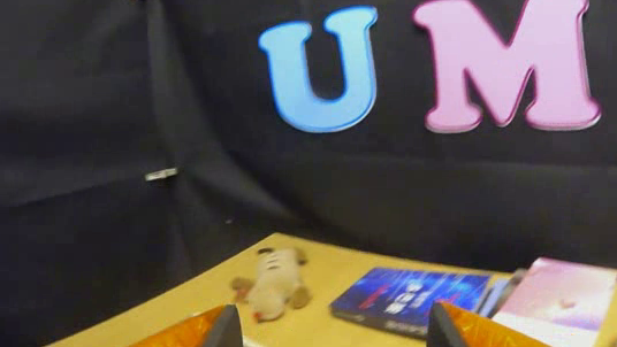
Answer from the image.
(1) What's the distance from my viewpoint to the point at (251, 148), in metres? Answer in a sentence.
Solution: The z-distance from the camera to the point at (251, 148) is 1.127 metres.
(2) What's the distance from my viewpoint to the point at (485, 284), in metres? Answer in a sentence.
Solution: The z-distance from the camera to the point at (485, 284) is 0.559 metres.
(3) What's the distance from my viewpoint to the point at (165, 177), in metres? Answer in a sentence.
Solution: The z-distance from the camera to the point at (165, 177) is 1.274 metres.
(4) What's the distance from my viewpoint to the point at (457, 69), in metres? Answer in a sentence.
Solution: The z-distance from the camera to the point at (457, 69) is 0.712 metres.
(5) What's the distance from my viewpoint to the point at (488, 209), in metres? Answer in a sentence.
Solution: The z-distance from the camera to the point at (488, 209) is 0.756 metres.
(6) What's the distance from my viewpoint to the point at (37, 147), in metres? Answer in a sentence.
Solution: The z-distance from the camera to the point at (37, 147) is 0.966 metres.
